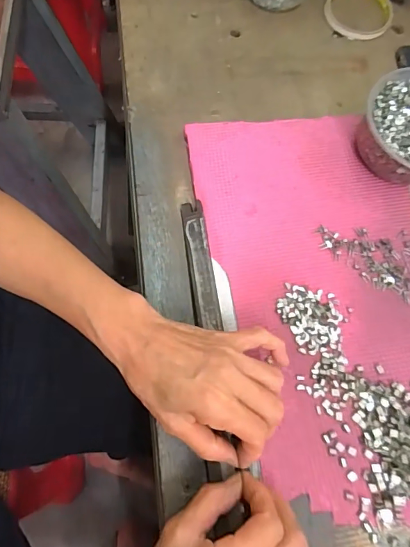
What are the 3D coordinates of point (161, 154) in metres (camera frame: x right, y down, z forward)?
(-0.049, -0.130, 0.413)

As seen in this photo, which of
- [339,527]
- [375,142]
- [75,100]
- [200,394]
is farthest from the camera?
[75,100]

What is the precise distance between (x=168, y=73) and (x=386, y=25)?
0.935 feet

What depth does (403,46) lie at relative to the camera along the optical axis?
0.49 metres

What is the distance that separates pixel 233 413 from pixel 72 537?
847mm

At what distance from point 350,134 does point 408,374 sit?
0.789 ft

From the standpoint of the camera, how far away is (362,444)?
1.230 ft

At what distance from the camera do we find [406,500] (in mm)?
369

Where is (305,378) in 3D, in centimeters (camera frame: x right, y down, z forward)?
(7.9, 8.2, 37.9)

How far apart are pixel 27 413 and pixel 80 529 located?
23.43 inches

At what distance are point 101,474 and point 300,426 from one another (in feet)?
2.44

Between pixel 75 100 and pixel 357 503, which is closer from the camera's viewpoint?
pixel 357 503

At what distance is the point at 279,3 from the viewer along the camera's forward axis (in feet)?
1.57

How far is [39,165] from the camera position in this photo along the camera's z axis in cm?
60.4

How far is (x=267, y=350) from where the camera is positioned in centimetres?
34.5

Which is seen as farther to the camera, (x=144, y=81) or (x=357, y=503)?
(x=144, y=81)

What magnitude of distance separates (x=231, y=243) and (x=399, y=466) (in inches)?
8.48

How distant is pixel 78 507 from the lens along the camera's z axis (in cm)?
95.1

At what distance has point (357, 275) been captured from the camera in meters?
0.41

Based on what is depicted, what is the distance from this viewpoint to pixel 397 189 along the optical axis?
43.9 cm

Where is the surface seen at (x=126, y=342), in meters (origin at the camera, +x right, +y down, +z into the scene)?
(-0.062, 0.047, 0.308)

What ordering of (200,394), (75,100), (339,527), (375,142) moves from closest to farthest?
(200,394) → (339,527) → (375,142) → (75,100)

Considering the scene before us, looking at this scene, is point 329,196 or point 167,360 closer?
point 167,360
